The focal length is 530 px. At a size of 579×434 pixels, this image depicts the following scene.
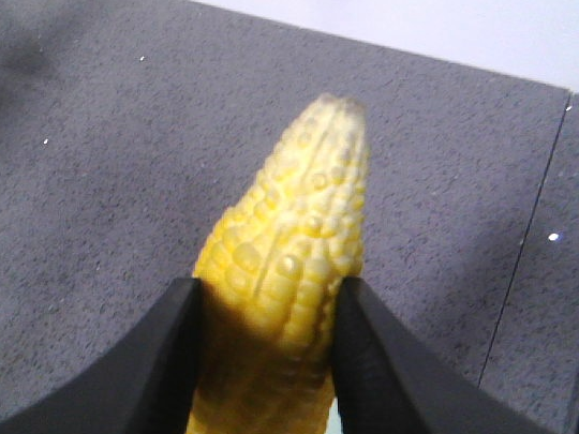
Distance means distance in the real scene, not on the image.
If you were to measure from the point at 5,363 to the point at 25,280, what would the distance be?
0.231 ft

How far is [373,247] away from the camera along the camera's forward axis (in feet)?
1.426

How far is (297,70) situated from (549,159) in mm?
250

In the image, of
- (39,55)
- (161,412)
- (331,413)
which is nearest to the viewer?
(161,412)

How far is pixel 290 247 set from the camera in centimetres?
11.2

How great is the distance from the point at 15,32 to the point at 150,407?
696 millimetres

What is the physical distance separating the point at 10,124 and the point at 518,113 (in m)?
0.507

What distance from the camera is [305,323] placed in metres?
0.110

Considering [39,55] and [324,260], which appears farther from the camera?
[39,55]

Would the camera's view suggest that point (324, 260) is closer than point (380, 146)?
Yes

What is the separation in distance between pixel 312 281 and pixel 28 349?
388 mm

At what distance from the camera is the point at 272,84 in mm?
536

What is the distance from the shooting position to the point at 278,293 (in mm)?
109

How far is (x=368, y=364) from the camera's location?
0.083 m

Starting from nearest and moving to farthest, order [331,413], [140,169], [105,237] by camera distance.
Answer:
[331,413]
[105,237]
[140,169]

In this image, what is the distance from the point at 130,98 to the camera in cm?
55.1

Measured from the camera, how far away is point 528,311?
1.301 feet

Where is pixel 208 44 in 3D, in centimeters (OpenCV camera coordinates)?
(-9.0, -19.2, 57.7)

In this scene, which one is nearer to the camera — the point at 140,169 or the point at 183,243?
the point at 183,243

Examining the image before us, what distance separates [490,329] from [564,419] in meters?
0.069

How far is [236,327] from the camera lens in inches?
4.38

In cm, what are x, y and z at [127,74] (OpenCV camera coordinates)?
(-17.8, -15.7, 56.9)

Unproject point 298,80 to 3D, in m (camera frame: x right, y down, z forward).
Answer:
(0.010, -0.139, 0.534)
